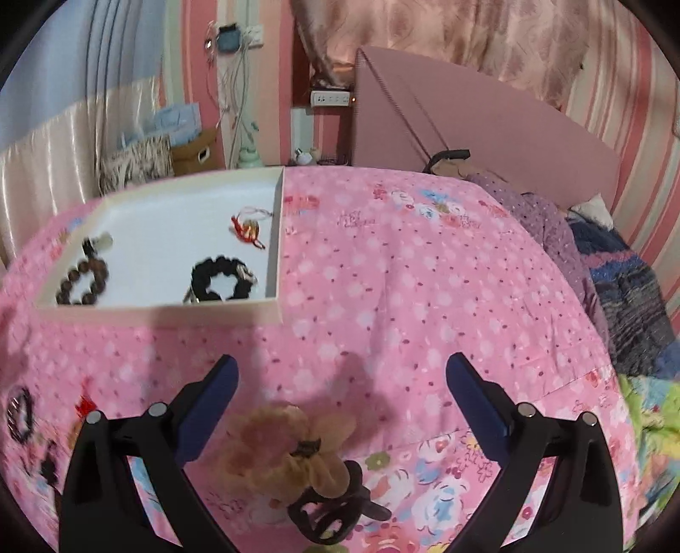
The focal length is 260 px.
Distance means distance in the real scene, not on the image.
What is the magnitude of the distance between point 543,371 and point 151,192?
1.816 ft

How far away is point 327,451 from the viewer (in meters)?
0.118

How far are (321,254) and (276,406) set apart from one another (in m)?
0.157

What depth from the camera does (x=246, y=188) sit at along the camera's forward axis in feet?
1.156

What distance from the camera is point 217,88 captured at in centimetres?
72.4

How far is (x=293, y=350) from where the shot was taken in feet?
0.640

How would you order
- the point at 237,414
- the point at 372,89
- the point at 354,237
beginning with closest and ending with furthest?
the point at 237,414, the point at 354,237, the point at 372,89

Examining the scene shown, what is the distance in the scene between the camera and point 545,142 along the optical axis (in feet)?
2.802

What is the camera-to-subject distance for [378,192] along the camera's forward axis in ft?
1.156

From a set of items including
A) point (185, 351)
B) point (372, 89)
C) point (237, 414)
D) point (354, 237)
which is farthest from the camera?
point (372, 89)

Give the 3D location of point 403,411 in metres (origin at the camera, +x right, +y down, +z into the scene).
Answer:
(0.044, 0.092, 0.162)

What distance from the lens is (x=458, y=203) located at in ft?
1.211

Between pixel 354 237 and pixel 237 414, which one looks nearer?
pixel 237 414

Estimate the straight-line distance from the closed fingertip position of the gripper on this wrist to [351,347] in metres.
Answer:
0.071

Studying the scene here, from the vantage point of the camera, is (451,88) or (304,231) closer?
(304,231)

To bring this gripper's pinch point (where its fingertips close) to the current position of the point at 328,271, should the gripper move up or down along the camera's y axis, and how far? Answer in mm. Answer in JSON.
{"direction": "up", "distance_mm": 44}

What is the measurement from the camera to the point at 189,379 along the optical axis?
0.167 metres

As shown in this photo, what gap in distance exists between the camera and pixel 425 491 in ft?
0.398

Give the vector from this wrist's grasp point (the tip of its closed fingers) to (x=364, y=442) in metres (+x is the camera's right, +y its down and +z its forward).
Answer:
(0.014, 0.070, 0.018)

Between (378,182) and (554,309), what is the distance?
30.8cm

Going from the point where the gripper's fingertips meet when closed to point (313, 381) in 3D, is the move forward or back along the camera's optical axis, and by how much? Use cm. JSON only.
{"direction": "forward", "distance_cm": 4.9}

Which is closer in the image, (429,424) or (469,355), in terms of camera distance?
(429,424)

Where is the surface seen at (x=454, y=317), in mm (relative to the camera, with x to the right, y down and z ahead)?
(102, 34, 218)

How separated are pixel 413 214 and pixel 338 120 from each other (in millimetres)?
808

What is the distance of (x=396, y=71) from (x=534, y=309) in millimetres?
895

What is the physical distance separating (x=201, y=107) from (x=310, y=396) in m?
1.106

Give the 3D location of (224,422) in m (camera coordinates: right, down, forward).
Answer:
(-0.081, 0.099, 0.149)
